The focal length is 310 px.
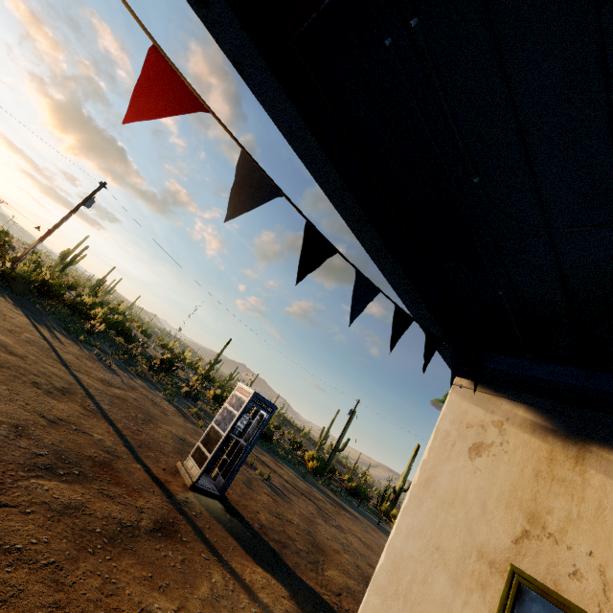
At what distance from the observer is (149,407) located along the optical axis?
42.0 ft

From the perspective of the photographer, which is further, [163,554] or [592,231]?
[163,554]

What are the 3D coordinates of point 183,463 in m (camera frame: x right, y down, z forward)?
(-3.58, 4.55, 8.91)

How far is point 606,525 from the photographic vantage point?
229 cm

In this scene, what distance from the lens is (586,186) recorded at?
1.63 meters

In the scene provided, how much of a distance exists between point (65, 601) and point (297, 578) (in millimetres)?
5179

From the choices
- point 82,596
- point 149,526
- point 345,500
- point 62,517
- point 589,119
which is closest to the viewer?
point 589,119

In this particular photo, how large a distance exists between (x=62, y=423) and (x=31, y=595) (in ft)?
14.7

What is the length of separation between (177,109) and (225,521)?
27.0 feet

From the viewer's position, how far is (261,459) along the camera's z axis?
18828 mm

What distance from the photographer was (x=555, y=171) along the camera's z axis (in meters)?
1.66

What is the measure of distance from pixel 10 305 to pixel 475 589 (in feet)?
59.1

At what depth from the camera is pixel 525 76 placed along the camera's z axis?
141 cm

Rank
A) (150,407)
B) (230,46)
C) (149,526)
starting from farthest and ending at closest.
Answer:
(150,407), (149,526), (230,46)

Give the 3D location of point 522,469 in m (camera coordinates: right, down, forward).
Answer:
(1.97, 1.49, 2.79)

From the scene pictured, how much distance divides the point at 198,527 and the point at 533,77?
7.72 metres

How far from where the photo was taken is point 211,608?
414 centimetres

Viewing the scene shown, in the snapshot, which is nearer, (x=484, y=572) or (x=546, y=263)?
(x=546, y=263)

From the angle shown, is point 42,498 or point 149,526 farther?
point 149,526

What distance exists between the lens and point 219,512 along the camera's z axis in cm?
727

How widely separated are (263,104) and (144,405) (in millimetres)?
13338

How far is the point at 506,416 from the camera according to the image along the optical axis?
3.14m

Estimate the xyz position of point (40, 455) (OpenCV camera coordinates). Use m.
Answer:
(-4.25, 2.38, 4.90)
